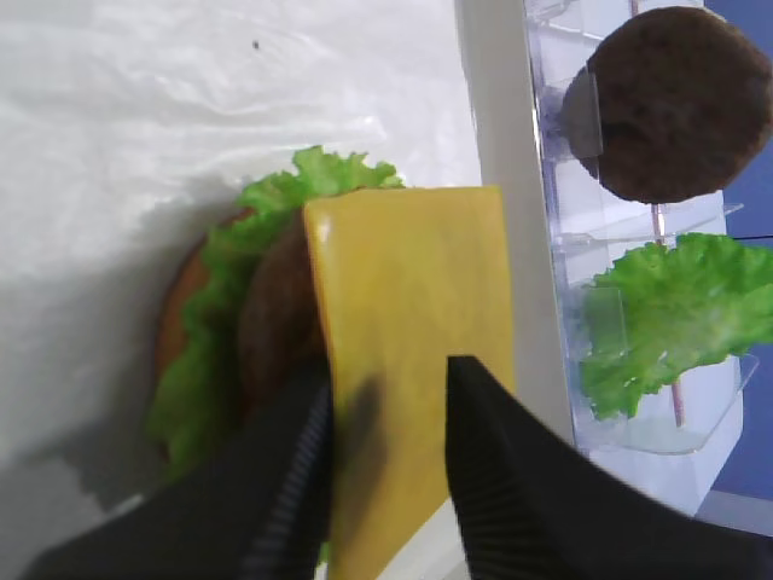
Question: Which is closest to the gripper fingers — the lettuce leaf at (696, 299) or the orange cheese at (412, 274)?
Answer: orange cheese

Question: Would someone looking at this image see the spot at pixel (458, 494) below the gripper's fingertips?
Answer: yes

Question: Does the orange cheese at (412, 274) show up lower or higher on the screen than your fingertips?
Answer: higher

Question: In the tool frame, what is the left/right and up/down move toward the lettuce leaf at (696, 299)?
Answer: 15.0 cm right / 5.2 cm down

